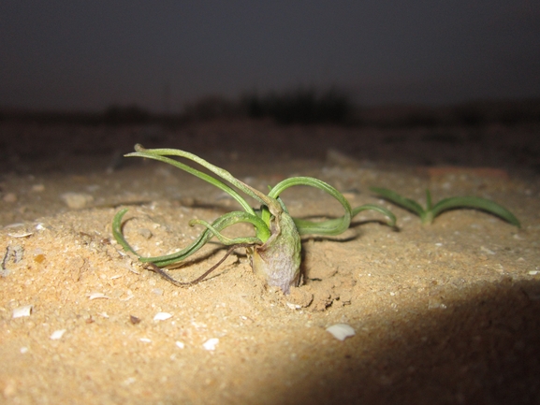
- How big is the narrow green leaf at pixel (x=206, y=165) along its longest side? Round it.
- 6 cm
- How big is the small green sprout at pixel (x=264, y=221) along its longest side? Round it.
- 11 cm
- Not the pixel distance, the real one: how far is the small green sprout at pixel (x=264, y=221) from the narrow green leaf at pixel (x=206, y=165)? Round it.
- 4 cm
